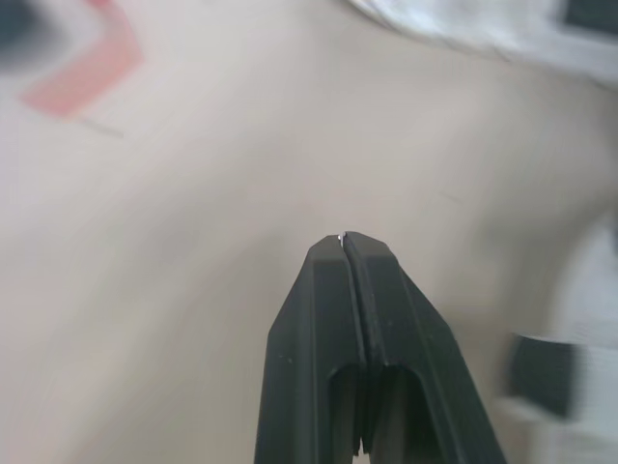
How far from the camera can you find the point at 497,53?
0.214 m

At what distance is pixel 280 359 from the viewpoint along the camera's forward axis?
0.061 metres

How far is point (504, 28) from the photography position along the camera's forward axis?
0.208m

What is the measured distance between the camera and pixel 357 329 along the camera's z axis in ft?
0.203

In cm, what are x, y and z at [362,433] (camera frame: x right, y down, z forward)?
(0.8, 3.5, 6.5)

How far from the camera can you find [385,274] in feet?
0.230

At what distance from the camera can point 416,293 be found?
0.068m

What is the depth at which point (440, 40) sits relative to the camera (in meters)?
0.214

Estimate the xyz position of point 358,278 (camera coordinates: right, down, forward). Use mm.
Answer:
(8, 9, 70)

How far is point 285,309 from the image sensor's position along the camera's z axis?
0.225 ft

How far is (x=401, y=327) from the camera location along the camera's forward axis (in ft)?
0.201
